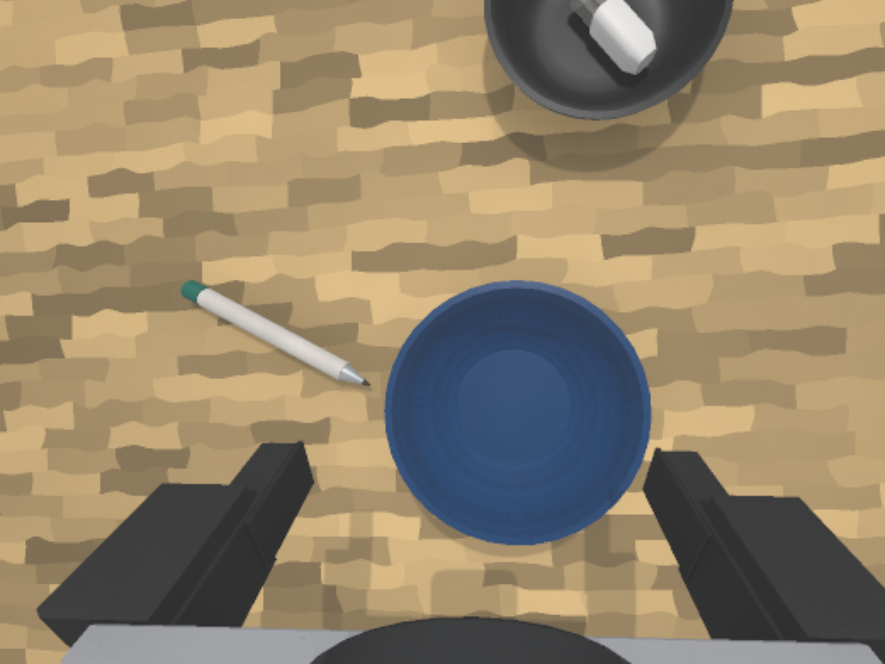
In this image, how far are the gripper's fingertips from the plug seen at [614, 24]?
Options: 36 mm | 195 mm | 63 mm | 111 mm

195 mm

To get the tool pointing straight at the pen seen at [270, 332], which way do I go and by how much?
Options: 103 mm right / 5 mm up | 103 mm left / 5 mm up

103 mm left / 5 mm up

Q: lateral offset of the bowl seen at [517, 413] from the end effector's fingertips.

18 mm right.

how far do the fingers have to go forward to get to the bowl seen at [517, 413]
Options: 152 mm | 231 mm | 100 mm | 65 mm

65 mm

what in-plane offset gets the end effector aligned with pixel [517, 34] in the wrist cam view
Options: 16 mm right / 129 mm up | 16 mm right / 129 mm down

16 mm right / 129 mm up

